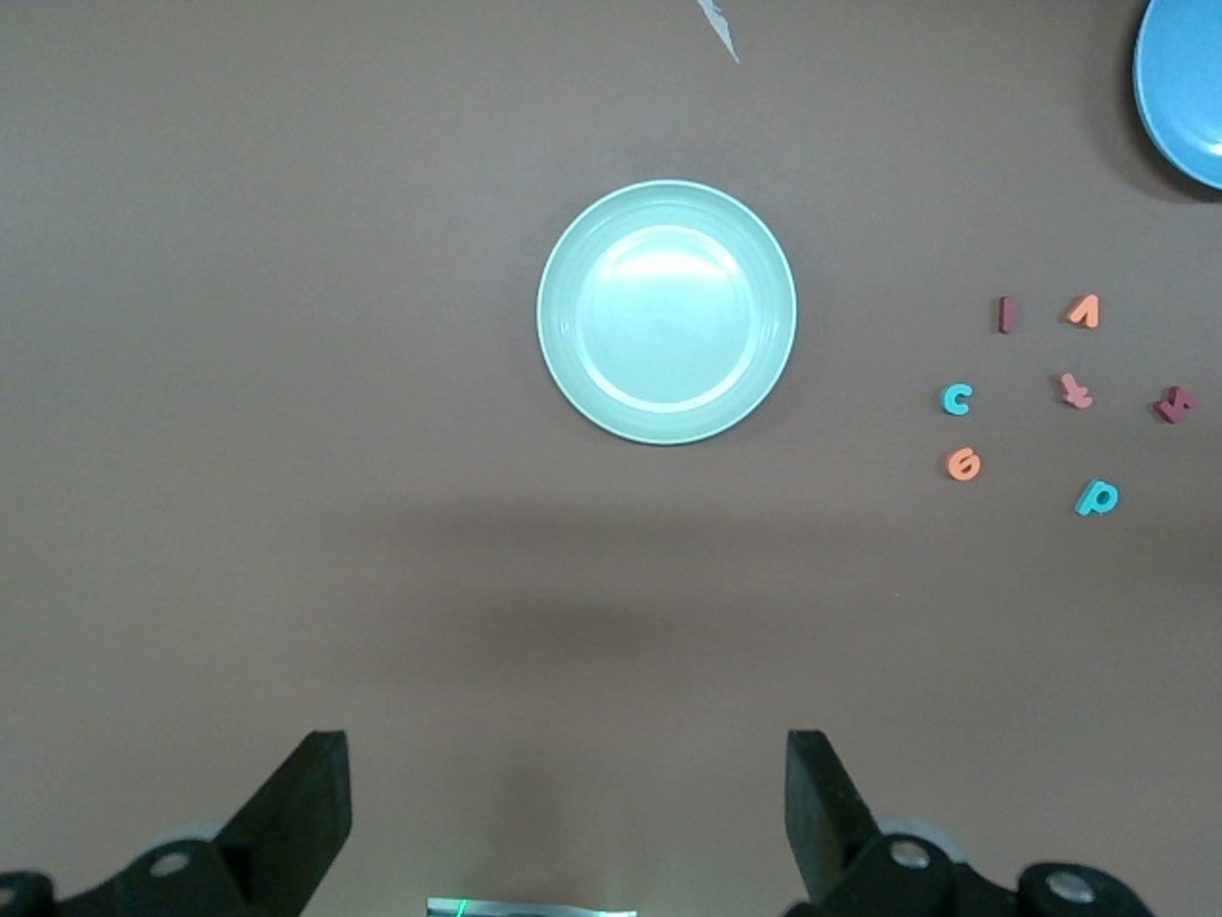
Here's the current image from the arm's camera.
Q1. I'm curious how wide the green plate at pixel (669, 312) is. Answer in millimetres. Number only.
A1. 197

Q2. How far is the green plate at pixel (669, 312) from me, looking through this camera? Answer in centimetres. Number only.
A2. 57.8

